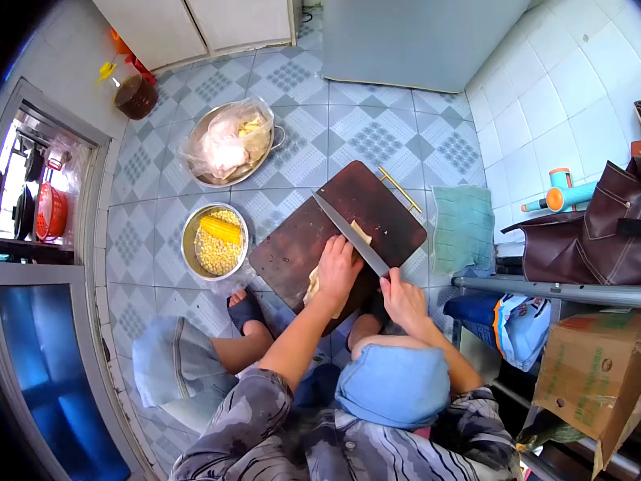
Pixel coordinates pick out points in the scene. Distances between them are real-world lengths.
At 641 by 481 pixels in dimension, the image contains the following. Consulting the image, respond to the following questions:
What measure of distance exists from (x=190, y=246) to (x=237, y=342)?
359mm

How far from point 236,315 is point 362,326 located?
0.359 metres

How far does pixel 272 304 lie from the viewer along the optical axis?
0.714 m

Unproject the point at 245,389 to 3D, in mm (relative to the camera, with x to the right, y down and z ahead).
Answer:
(-111, 208, 291)

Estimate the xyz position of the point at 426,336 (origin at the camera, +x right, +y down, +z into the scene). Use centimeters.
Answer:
(19.4, 18.0, 40.4)

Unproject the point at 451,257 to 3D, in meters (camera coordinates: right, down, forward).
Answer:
(0.414, 0.051, 0.707)

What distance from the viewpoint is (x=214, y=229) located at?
2.267 ft

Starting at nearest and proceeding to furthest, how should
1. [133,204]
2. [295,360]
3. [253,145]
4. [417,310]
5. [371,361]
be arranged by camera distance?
[371,361] < [295,360] < [417,310] < [253,145] < [133,204]

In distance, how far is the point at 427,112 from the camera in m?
0.750

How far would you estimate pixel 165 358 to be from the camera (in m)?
0.271

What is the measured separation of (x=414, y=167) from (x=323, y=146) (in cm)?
30.0

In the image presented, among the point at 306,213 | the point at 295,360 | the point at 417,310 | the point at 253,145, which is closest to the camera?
the point at 295,360

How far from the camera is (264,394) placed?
286mm

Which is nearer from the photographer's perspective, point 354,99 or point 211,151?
point 211,151

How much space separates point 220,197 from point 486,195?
35.32 inches

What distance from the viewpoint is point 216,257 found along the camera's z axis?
0.713 metres

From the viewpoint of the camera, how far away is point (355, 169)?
1.867ft

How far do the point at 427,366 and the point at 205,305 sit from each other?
68.0 cm

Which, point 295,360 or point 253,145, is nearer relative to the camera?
point 295,360

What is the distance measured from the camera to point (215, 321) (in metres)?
0.702

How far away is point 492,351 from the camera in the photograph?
0.609 meters

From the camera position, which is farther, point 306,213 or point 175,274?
point 175,274

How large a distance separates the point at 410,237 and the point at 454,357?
0.292 m
